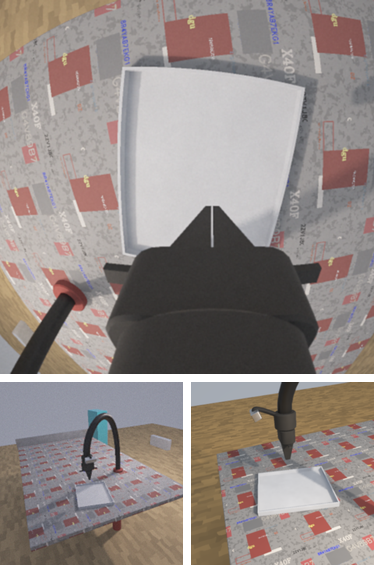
i need the depth for the tray at 202,151
Tell me briefly.
The camera is 290mm from the tray at 202,151.
i need the depth for pixel 89,67
Tell me briefly.
Looks like 272mm.
Now determine: pixel 288,96 or pixel 83,282, which is farther from the camera? Tell me briefly.
Pixel 83,282 sits farther back.
Find the distance between pixel 157,162 and the camera. Tell me briefly.
It's 305mm away.
Between pixel 361,313 and the tray at 202,151, how far is it? Tell me briefly.
Approximately 540mm.
Between pixel 96,215 and pixel 89,67, what's the distance? Tell me briefly.
About 230mm.
For this image, is pixel 96,215 less than 600mm away from the camera? True or false?
True
